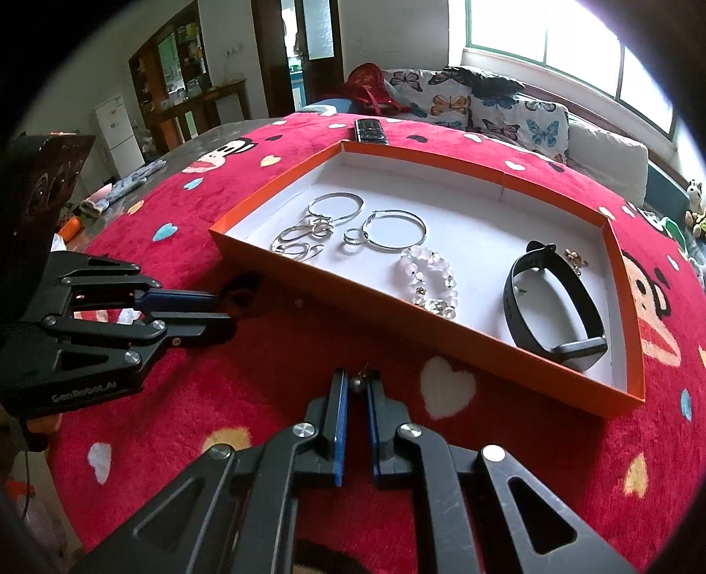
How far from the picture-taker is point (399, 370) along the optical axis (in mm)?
131

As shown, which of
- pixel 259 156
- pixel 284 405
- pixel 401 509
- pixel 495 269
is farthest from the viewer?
pixel 259 156

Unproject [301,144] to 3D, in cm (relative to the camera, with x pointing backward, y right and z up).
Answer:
(-34.4, -7.8, 23.6)

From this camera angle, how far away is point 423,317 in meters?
0.118

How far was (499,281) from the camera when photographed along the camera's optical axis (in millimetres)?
160

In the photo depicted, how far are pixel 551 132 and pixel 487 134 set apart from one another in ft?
1.283

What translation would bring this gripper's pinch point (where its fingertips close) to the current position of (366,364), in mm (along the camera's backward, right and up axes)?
(-5, 5, 7)

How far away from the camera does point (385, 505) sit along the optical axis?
0.092m

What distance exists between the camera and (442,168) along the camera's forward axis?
0.235 m

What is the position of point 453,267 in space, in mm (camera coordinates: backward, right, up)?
(-170, 65, 25)

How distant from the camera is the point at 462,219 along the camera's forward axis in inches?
7.98

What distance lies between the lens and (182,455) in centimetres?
10.4

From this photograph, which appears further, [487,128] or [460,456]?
[487,128]

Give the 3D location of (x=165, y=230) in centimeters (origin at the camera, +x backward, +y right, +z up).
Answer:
(-23.6, -20.6, 8.2)

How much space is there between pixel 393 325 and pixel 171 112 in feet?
8.678

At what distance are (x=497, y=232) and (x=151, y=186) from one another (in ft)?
1.774

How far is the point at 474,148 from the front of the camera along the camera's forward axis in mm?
321

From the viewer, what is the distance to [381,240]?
19.2cm

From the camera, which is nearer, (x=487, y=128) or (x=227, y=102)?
(x=487, y=128)

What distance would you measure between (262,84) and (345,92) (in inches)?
49.33

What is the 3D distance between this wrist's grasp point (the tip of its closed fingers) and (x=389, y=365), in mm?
18

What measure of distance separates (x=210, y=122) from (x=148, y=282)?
338.3 centimetres

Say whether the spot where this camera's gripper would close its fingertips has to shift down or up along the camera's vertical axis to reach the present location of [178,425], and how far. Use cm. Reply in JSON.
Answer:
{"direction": "down", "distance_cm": 2.8}

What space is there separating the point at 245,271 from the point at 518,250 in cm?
20.4

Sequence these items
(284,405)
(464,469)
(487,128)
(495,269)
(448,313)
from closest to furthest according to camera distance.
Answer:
(464,469)
(284,405)
(448,313)
(495,269)
(487,128)

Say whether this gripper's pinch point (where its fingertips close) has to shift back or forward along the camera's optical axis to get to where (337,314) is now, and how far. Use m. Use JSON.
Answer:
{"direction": "forward", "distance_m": 0.024}

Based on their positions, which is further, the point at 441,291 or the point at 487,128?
the point at 487,128
